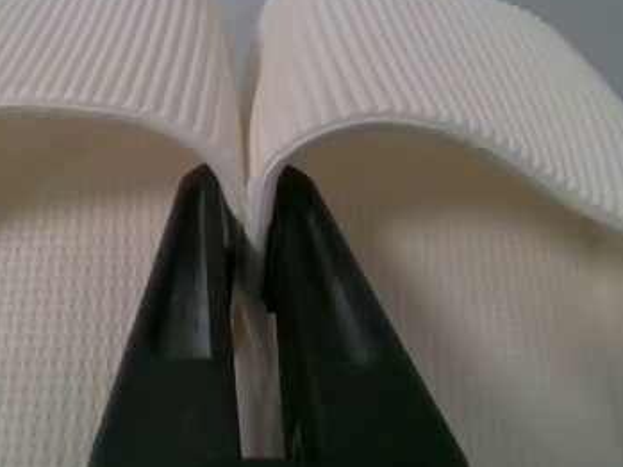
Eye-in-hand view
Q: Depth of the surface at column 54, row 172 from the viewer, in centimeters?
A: Somewhere near 15.3 cm.
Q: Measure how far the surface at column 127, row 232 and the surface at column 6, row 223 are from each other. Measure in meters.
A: Just about 0.034 m.
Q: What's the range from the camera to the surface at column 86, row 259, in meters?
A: Estimated at 0.147 m.
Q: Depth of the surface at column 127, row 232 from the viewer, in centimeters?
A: Close to 15.2 cm.
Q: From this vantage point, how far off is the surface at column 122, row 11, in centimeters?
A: Roughly 14.7 cm.
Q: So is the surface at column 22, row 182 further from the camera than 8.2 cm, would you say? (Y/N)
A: Y
